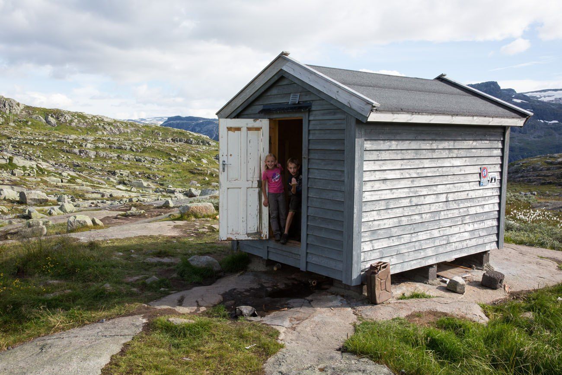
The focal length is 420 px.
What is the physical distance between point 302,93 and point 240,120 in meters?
1.37

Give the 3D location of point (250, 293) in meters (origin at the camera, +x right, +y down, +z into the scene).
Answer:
(-0.54, 1.90, 7.52)

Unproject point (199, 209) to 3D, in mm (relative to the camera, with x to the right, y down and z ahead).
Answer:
(-2866, 775, 14805)

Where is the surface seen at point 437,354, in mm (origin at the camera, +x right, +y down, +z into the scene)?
(1856, 1971, 4984)

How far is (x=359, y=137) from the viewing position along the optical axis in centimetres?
659

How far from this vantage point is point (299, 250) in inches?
306

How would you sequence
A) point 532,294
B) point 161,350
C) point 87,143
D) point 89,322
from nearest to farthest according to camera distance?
point 161,350 < point 89,322 < point 532,294 < point 87,143

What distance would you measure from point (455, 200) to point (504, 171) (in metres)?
1.94

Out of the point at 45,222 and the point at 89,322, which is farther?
the point at 45,222

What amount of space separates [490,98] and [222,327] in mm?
8152

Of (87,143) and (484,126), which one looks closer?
(484,126)

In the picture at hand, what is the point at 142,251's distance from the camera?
386 inches

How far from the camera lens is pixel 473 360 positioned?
186 inches

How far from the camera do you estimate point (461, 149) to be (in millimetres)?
8320

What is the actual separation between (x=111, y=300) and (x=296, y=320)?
9.87ft

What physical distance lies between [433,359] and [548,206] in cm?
2262

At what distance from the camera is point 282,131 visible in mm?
10250

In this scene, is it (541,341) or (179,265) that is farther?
(179,265)

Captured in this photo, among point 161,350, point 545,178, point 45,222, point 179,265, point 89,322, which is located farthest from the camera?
point 545,178

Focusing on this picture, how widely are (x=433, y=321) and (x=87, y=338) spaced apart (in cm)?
465

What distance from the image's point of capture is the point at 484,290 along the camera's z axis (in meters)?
7.92

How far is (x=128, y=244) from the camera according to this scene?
1048 centimetres

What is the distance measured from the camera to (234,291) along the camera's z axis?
7535 mm
